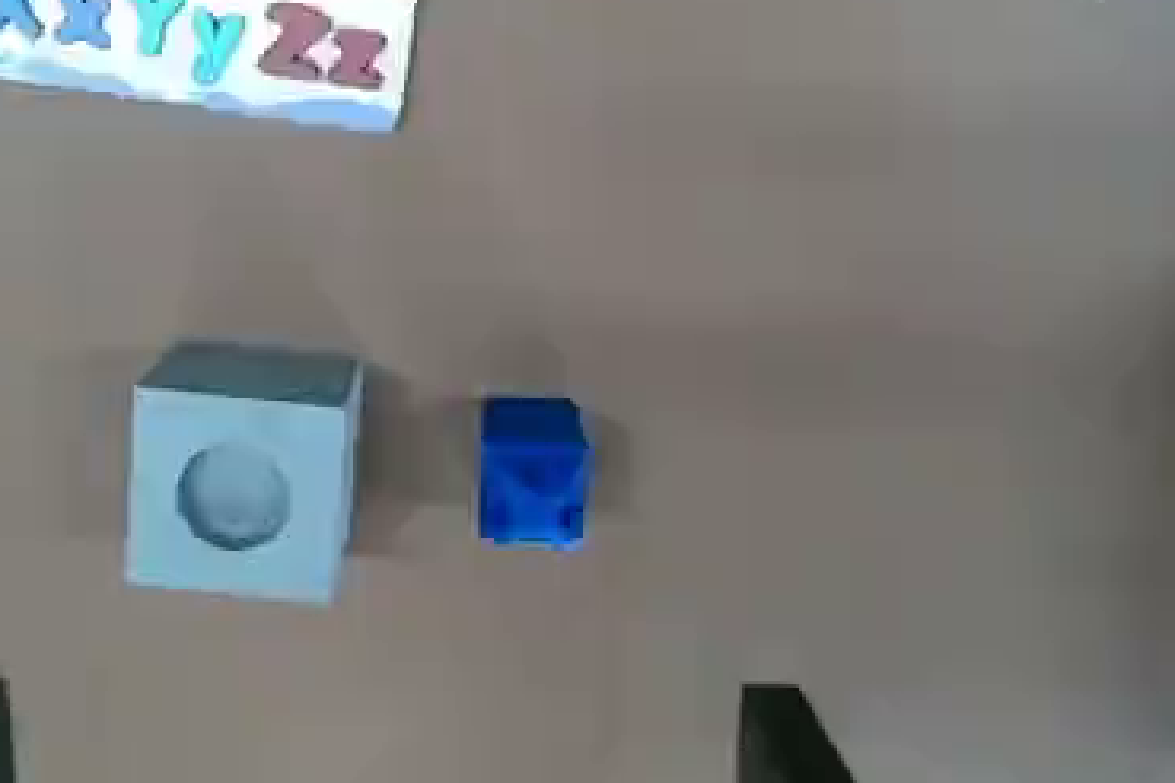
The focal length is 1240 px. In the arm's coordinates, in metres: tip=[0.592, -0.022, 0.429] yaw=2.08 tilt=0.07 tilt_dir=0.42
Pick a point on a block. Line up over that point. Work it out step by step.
Block: at (240, 428)
Going straight down, the gripper lands at: (451, 228)
Offset right in the picture: about -0.089 m
Offset up in the picture: about -0.075 m
Picture right, in the arm's axes = (cos(yaw), sin(yaw)) = (cos(2.08), sin(2.08)) = (-0.487, 0.873)
Picture up, in the arm's axes = (-sin(yaw), cos(yaw)) = (-0.873, -0.487)
Move = offset right * picture right + offset up * picture up = -0.089 * (-0.487, 0.873) + (-0.075) * (-0.873, -0.487) = (0.109, -0.041) m
Target = tip + move = (0.592, -0.022) + (0.109, -0.041) = (0.701, -0.063) m
Length of the move = sqrt(0.109^2 + (-0.041)^2) = 0.116 m
Lined up to begin with (within 0.02 m)? 0.116 >= 0.02, so no
